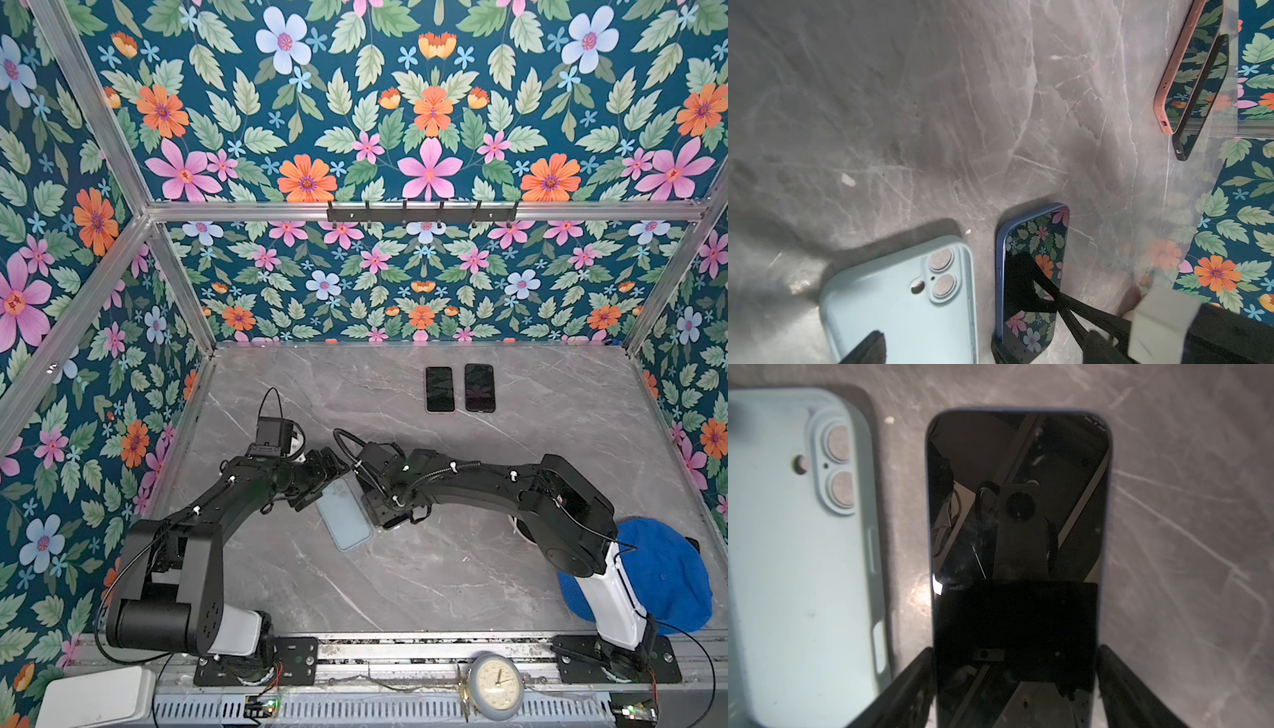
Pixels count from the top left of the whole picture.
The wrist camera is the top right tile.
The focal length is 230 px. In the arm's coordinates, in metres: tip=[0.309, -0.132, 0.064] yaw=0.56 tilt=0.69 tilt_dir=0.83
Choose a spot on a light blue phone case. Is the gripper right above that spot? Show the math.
Light blue phone case: pixel (911, 325)
Spot straight below the gripper: (926, 283)
Error right in the image ≈ -0.010 m
Error up in the image ≈ -0.023 m
Image right, in the arm's axes = (cos(yaw), sin(yaw)) = (cos(0.56), sin(0.56)) = (0.847, 0.531)
Image up, in the arm's axes = (-sin(yaw), cos(yaw)) = (-0.531, 0.847)
Move = error right × image right + error up × image up = -0.010 × (0.847, 0.531) + (-0.023) × (-0.531, 0.847) = (0.004, -0.025) m
Target = tip + move = (0.309, -0.132) + (0.004, -0.025) = (0.313, -0.157) m
Distance to move = √(0.004² + (-0.025)²) = 0.025 m
Lined up (within 0.02 m)? 0.025 ≥ 0.02, so no
